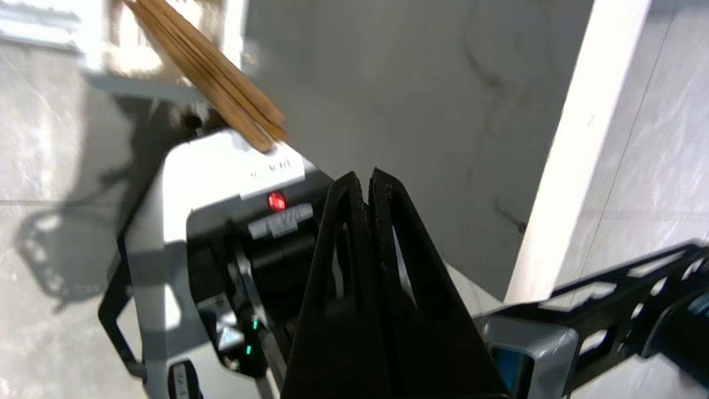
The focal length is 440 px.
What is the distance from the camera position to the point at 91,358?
0.906 meters

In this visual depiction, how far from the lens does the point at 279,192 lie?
66.9 centimetres

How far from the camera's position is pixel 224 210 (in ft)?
2.101

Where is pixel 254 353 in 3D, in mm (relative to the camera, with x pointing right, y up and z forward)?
(-182, -278, 762)

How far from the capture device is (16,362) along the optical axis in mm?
826

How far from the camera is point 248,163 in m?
0.618

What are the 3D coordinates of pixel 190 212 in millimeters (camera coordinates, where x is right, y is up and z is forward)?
(-240, -19, 614)

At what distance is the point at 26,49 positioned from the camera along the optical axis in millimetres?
658

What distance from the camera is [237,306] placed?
729 mm

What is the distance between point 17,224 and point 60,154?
0.155m

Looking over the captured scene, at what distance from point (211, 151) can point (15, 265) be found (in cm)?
50.3

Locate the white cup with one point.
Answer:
[93,23]

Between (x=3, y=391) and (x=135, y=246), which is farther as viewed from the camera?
(x=3, y=391)

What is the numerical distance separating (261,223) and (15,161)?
445mm

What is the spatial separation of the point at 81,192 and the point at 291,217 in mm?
409

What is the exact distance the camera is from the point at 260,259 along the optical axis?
71.9 cm
